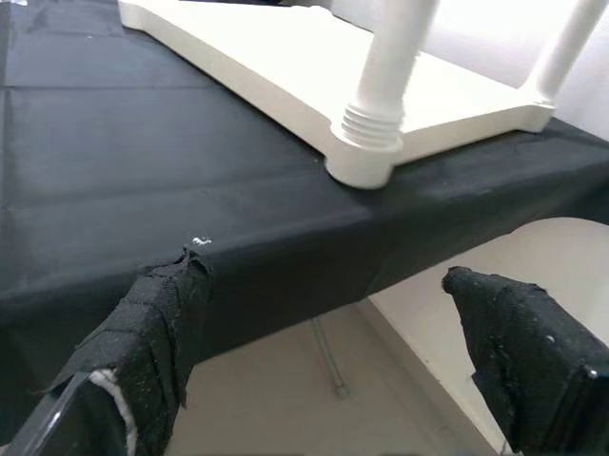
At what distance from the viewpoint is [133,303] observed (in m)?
0.072

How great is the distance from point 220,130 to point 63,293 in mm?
172

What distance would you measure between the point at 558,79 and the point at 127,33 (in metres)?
0.512

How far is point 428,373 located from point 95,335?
949mm

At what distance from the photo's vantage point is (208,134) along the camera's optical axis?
28.5 cm

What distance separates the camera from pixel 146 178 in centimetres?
23.0

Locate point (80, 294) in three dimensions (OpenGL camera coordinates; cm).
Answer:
(-9.5, -2.7, -15.7)

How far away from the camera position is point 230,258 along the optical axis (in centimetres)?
18.7

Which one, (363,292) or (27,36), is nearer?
(363,292)

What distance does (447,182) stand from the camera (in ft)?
0.959

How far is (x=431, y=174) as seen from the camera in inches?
11.73

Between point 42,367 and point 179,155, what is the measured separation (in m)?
0.147

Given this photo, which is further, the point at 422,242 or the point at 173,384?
the point at 422,242

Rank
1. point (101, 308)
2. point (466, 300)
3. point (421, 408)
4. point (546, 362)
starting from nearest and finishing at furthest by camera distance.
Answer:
point (546, 362)
point (466, 300)
point (101, 308)
point (421, 408)

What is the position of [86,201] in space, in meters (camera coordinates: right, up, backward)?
(-0.120, 0.014, -0.204)

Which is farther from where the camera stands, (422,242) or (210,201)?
(422,242)

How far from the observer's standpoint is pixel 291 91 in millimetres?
312

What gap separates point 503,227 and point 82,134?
0.357 m

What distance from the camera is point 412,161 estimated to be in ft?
1.018

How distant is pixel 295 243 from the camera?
205mm

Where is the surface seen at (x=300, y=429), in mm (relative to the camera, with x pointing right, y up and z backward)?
(-23, -419, -796)

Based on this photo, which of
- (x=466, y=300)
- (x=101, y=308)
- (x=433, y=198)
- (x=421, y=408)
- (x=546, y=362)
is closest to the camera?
(x=546, y=362)

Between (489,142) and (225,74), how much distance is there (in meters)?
0.268
